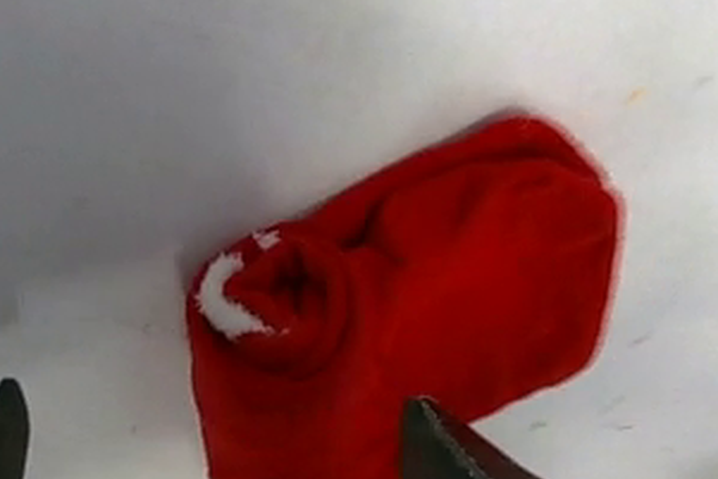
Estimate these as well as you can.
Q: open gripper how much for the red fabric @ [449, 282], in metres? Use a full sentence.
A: A gripper closing on the red fabric @ [449, 282] needs an opening of about 0.102 m.
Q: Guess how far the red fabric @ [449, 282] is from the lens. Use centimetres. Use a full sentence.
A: Looking through the camera, the red fabric @ [449, 282] is about 19.4 cm away.
